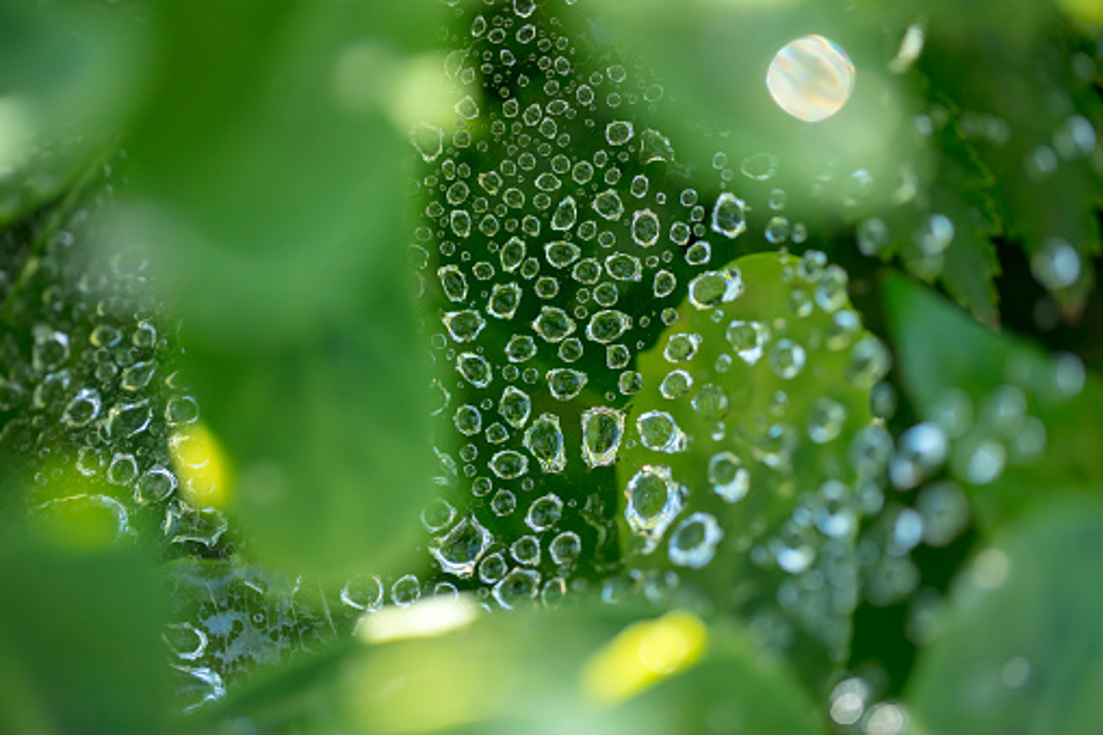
Query: camera to the blurred green leaf seen at 757,449 longer than camera to the spot at 516,430?
Result: nope
Query: What's the camera's distance to the spot at 375,267? [centimetres] Round it.
Result: about 6 cm
Query: Distance of the spot at 679,46 from the lens? [centimetres] Round it.
Result: about 6 cm
Query: Estimate the distance between the camera and the spot at 989,573. [centimetres] Round it.
Result: about 6 cm
Query: Tell me the distance between the spot at 679,46 and the blurred green leaf seen at 757,449. [centimetres] Round it.
Result: about 3 cm
Query: In the actual world, the spot at 989,573 is how far from the spot at 375,267? [centimetres] Round it.
Result: about 3 cm
